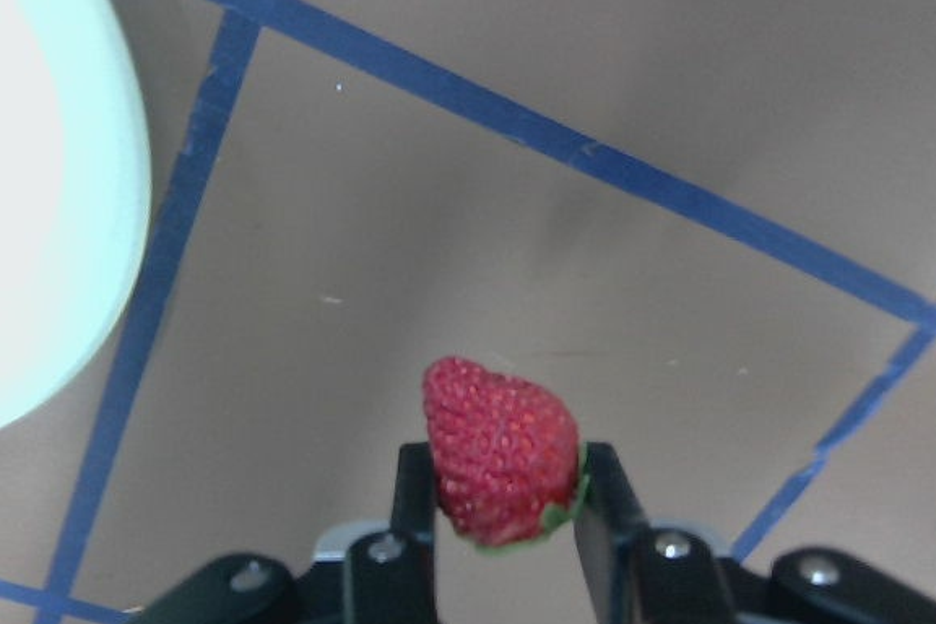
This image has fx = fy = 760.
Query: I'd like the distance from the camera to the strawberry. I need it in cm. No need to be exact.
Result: The camera depth at the strawberry is 15 cm.
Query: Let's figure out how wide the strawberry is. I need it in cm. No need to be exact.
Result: The estimated width of the strawberry is 3 cm.
